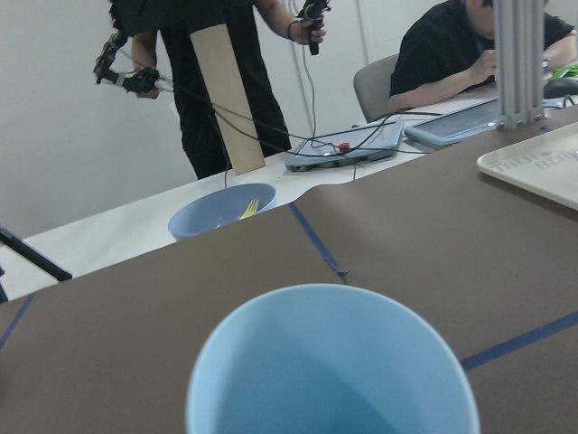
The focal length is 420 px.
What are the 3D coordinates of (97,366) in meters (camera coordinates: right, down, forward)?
(-0.187, 0.143, 0.409)

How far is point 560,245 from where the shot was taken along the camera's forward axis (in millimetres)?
384

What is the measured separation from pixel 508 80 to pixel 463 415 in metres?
0.640

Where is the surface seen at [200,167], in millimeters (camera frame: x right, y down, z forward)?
(-333, -195, 1583)

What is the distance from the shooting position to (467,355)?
303mm

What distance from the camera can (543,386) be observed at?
26.5cm

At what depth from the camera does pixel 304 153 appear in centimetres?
113.6

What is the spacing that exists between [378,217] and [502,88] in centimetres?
32.2

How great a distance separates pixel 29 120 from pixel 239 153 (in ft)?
5.212

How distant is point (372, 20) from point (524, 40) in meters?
2.013

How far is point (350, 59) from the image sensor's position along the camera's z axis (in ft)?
8.136

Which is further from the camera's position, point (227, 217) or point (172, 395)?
point (227, 217)

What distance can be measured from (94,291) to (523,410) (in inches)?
19.89

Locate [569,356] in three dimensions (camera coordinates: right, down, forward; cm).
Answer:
(18.7, 9.1, 27.9)

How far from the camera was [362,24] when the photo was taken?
2.418 m

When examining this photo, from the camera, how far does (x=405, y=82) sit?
1.348 meters

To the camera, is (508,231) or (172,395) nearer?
(172,395)

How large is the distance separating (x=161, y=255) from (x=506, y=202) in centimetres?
45.6

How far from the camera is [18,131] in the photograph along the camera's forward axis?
7.157 ft

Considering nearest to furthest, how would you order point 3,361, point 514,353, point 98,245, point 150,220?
point 514,353 < point 3,361 < point 98,245 < point 150,220

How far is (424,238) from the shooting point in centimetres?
45.8

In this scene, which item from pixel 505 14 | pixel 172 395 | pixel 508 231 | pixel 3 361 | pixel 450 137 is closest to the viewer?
pixel 172 395
